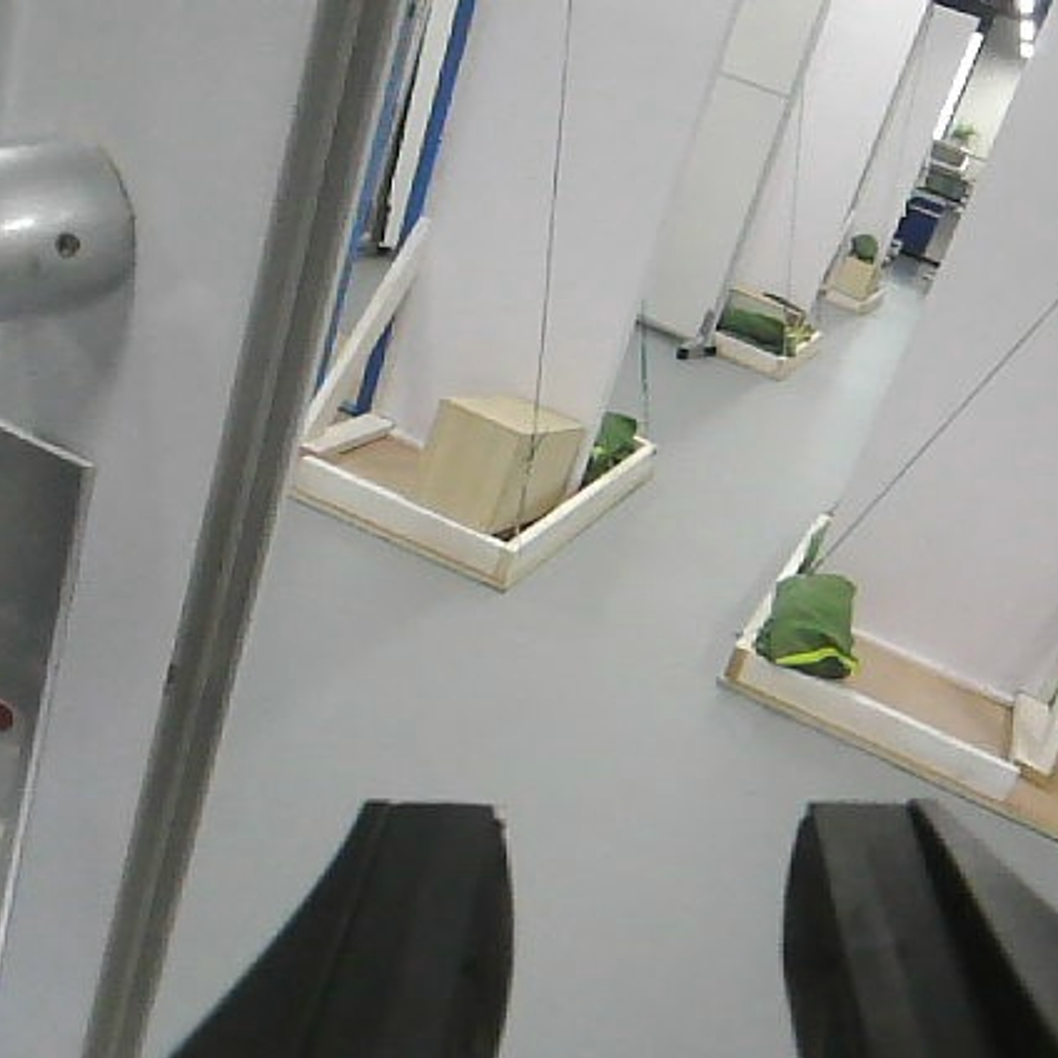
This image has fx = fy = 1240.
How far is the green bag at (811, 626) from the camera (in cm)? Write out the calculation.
Real size ≈ 18.5 cm
Edge pixels: (764, 626), (852, 626)
Size in pixels = 852 - 764 = 88 px
Depth = focal length * real size / size in pixels = 1240 * 18.5 / 88 = 260.7 cm
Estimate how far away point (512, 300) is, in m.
2.909
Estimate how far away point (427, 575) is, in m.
2.550
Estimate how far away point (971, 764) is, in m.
2.436
